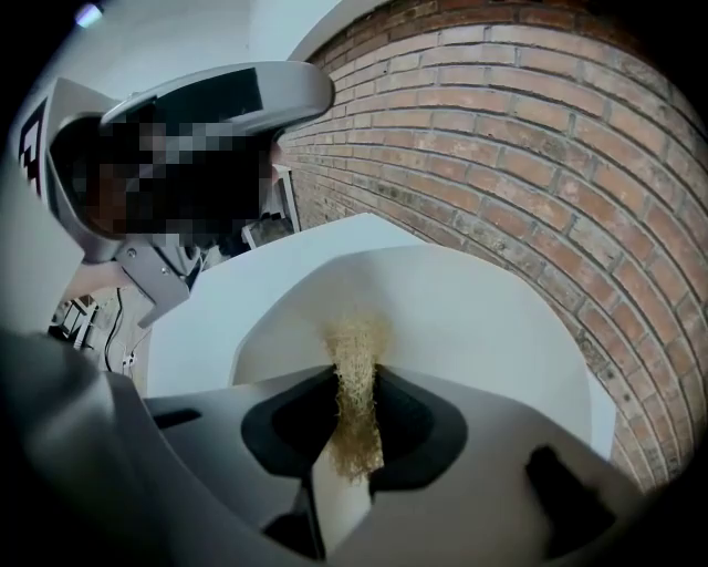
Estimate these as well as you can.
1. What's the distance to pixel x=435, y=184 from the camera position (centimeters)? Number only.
39.7
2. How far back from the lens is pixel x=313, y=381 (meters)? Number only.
0.080
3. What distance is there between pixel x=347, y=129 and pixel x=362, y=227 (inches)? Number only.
20.4
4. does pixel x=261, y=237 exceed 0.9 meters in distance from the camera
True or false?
true
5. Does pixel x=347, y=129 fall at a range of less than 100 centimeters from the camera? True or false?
true
